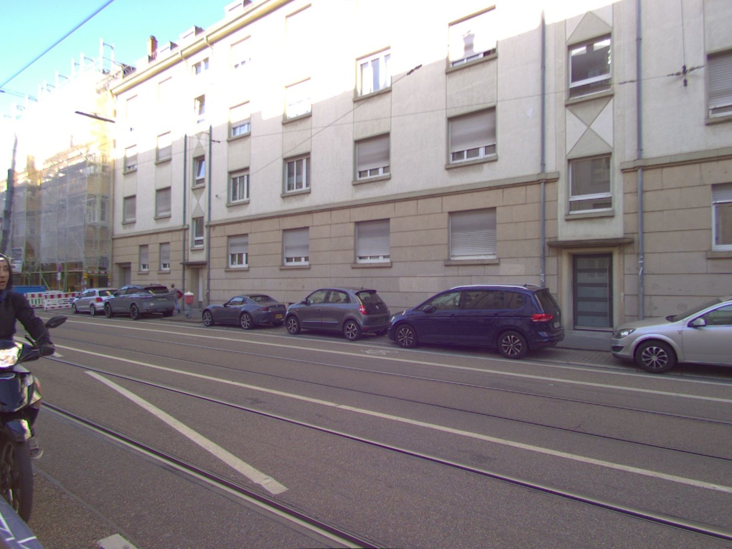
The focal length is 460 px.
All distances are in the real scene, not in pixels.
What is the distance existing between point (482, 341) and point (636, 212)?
574 cm

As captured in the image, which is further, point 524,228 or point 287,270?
point 287,270

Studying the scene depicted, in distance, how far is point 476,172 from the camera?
15222 mm

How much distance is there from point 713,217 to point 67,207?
115ft

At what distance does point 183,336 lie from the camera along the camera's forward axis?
13755 mm

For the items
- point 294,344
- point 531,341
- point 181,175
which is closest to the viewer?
point 531,341

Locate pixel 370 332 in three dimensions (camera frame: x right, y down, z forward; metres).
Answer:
(0.14, 1.68, 13.50)

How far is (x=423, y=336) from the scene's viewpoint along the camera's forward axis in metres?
11.7

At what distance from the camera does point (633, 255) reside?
12.5 m

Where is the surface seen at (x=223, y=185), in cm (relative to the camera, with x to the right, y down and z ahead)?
(-739, -447, 2344)

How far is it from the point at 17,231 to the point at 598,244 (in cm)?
4300

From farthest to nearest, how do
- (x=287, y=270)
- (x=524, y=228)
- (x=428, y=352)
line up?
(x=287, y=270), (x=524, y=228), (x=428, y=352)

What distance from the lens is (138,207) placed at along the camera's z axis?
28720 mm

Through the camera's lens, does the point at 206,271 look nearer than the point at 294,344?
No

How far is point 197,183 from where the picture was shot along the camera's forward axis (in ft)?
84.0

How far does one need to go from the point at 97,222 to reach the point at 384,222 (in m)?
22.3

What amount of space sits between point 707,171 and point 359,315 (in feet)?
31.3

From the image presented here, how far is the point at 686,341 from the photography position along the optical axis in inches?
338

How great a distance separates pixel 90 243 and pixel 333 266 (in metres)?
22.5

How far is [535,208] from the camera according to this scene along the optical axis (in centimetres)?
1404

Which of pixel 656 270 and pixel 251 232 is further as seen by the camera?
pixel 251 232

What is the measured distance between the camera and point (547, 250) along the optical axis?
13.8 m

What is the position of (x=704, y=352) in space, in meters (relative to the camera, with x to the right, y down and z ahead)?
(6.09, 1.36, 8.41)
